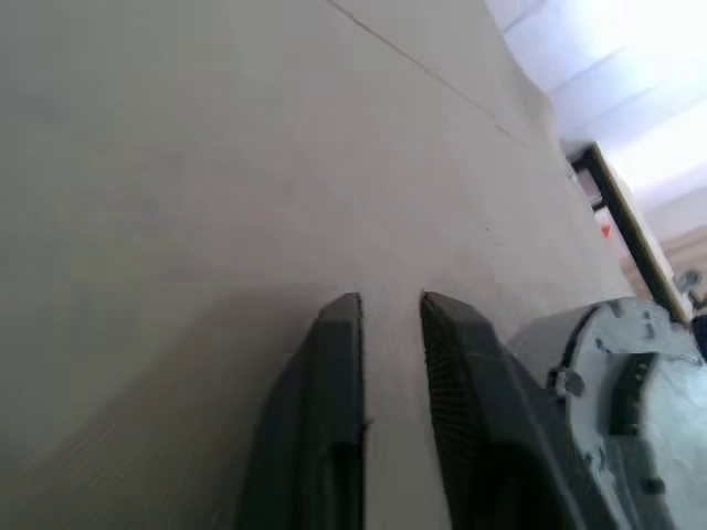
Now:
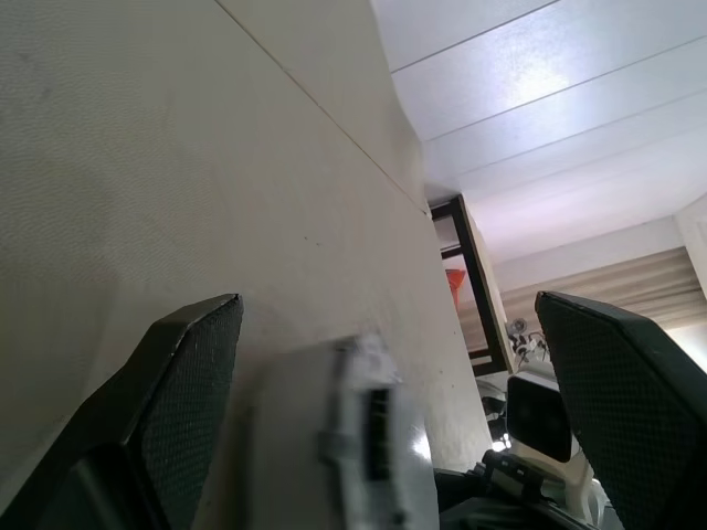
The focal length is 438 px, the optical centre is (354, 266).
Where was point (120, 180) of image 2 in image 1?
[339, 204]
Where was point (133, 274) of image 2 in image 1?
[367, 283]
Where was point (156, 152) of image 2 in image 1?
[353, 173]
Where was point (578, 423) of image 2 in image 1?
on the gripper
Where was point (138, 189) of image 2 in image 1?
[352, 208]
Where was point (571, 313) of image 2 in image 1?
on the gripper
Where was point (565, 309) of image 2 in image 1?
on the gripper
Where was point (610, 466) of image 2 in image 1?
on the gripper
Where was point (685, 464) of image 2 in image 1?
on the gripper
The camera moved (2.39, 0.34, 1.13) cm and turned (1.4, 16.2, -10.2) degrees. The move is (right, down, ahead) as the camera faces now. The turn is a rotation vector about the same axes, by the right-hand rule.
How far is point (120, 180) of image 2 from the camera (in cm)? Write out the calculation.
Same point in image 1: (339, 204)
Lens distortion: small
Corrected for the turn = (339, 204) rotated by (-1.4, -16.2, 10.2) degrees = (222, 199)
Shift in x = 222 - 120 = 102 px
Pixels from centre = 222 - 354 = -132 px
Depth = (focal length * move right - pixels from centre * move ahead) / shift = (438 * 2.39 - (-132) * 1.13) / 102 = (1046.82 - (-149.16)) / 102 = 1195.98 / 102 = 11.7 cm
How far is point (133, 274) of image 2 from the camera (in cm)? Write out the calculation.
Same point in image 1: (367, 283)
Lens distortion: small
Corrected for the turn = (367, 283) rotated by (-1.4, -16.2, 10.2) degrees = (237, 285)
Shift in x = 237 - 133 = 104 px
Pixels from centre = 237 - 354 = -117 px
Depth = (focal length * move right - pixels from centre * move ahead) / shift = (438 * 2.39 - (-117) * 1.13) / 104 = (1046.82 - (-132.21)) / 104 = 1179.03 / 104 = 11.3 cm
